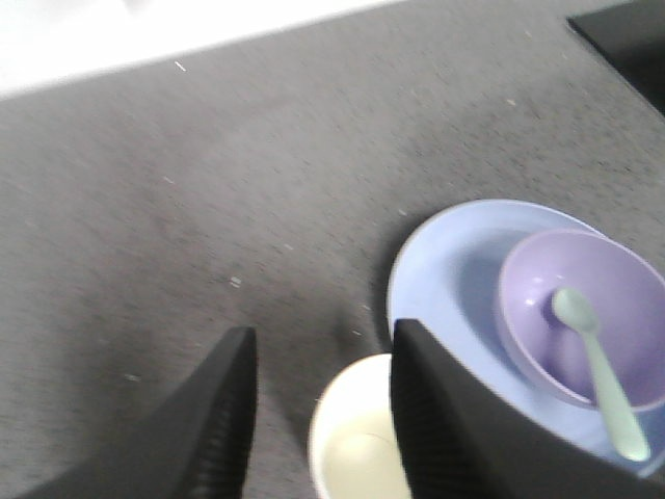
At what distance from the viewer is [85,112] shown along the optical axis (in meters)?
0.486

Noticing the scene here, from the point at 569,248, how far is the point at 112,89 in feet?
1.432

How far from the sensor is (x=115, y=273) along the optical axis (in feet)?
1.324

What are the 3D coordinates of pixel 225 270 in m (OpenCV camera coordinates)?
(-0.076, 0.035, 0.410)

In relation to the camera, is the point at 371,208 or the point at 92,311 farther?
the point at 371,208

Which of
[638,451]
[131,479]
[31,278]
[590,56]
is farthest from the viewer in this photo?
[590,56]

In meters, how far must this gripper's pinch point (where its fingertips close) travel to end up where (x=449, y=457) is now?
0.047

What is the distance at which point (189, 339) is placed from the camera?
14.95 inches

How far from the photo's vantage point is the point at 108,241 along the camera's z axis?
0.418 m

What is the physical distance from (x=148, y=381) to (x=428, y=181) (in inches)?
11.34

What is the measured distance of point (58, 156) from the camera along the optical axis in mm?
459

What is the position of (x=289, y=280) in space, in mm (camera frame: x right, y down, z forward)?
(-25, 43, 408)

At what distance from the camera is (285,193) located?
45.3 cm

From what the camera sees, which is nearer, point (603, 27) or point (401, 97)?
point (401, 97)

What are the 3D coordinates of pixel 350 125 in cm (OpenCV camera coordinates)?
(3.0, -9.9, 50.2)

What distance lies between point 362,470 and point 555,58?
1.594ft

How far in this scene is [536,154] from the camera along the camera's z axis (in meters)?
0.497

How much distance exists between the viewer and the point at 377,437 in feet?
1.025

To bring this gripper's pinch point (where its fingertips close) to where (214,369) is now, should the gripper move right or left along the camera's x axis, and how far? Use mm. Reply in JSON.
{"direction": "left", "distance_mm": 19}

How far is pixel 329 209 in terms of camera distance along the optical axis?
1.466 feet

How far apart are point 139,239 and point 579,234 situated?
0.344 meters

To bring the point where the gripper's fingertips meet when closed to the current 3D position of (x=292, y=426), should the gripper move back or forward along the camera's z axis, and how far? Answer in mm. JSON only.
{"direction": "forward", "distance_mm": 232}

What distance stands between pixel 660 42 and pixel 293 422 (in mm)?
588

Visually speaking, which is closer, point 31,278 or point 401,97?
point 31,278

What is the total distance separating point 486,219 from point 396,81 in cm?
19.4

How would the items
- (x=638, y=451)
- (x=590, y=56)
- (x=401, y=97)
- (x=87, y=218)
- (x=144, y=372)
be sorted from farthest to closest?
1. (x=590, y=56)
2. (x=401, y=97)
3. (x=87, y=218)
4. (x=144, y=372)
5. (x=638, y=451)

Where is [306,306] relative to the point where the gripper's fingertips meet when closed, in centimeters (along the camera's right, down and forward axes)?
(-1.1, 3.2, 27.7)
